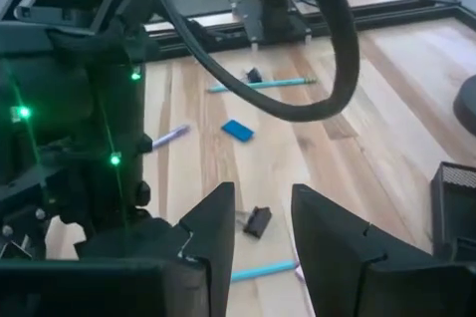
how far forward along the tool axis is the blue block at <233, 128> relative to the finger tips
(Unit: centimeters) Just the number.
34.7
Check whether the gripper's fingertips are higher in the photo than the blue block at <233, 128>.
no
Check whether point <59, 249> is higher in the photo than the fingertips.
no
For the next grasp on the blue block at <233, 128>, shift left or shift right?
left
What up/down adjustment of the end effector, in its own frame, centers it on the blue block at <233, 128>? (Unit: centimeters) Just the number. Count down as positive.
9.2
